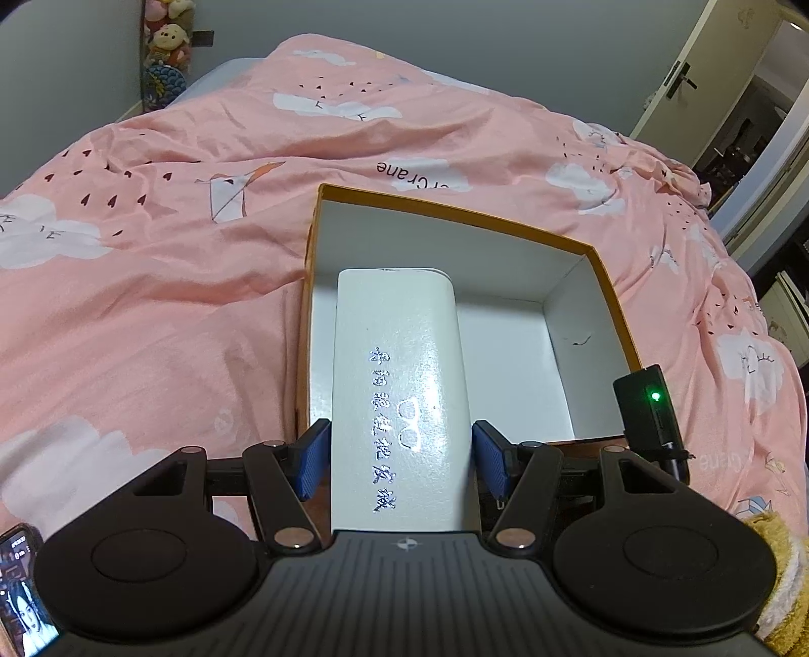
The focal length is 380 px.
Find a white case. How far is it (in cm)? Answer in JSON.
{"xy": [400, 405], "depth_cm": 12.4}
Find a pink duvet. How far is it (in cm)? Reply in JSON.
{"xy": [105, 272], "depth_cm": 20.2}
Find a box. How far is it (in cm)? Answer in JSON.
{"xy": [546, 340], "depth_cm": 40.2}
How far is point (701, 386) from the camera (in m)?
0.346
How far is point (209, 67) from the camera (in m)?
1.147
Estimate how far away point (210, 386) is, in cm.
21.2
